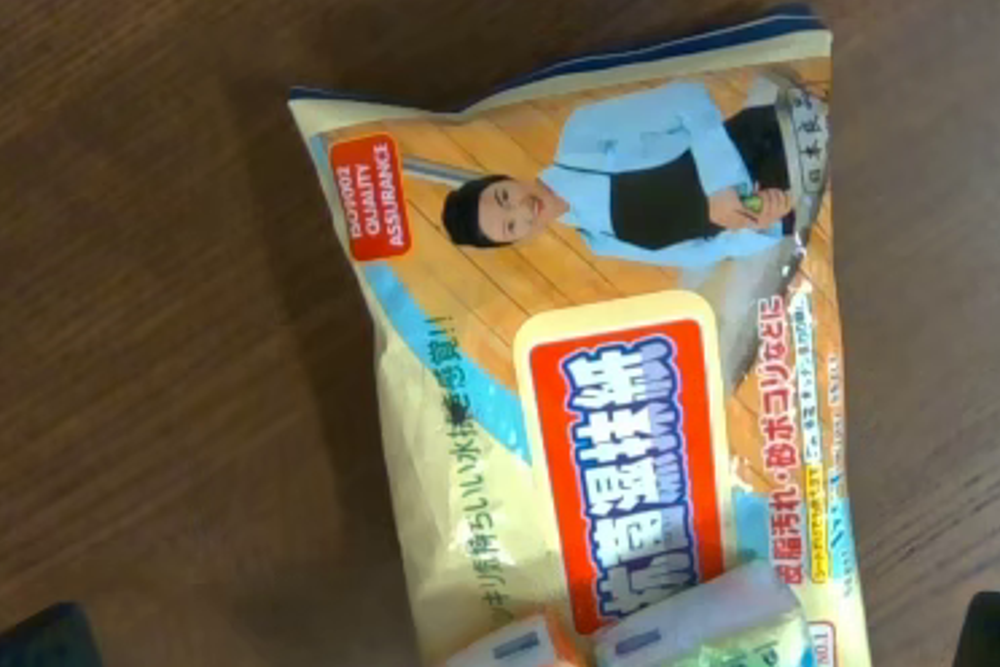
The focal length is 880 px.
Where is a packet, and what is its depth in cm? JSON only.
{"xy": [619, 186], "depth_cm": 20.6}
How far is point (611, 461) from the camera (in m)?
0.223
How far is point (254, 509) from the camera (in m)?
0.251
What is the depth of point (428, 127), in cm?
20.6
